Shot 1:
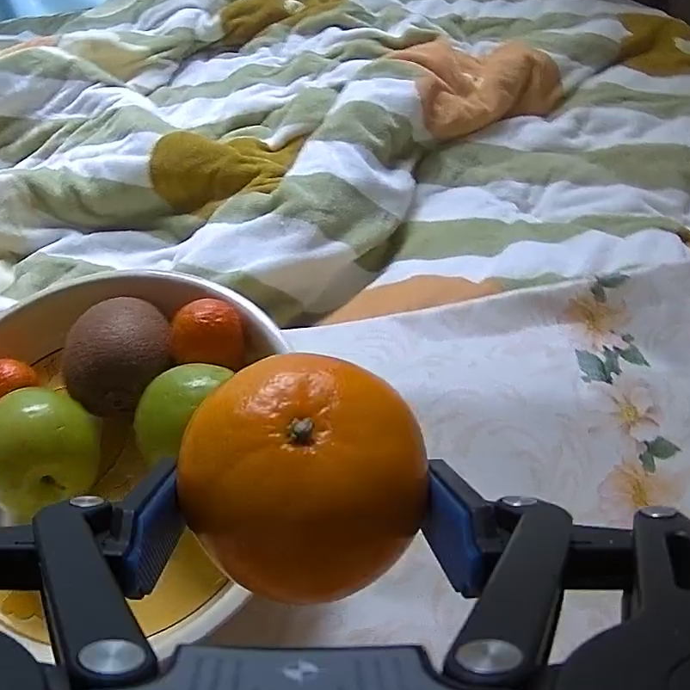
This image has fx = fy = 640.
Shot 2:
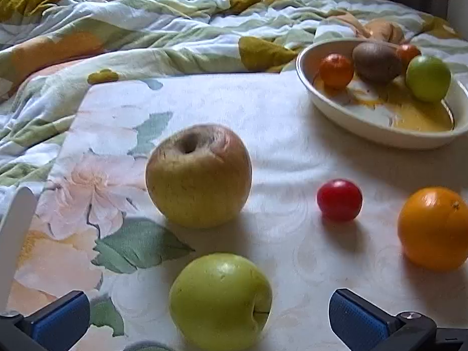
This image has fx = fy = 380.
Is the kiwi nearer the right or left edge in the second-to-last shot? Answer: Left.
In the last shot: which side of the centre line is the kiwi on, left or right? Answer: Right.
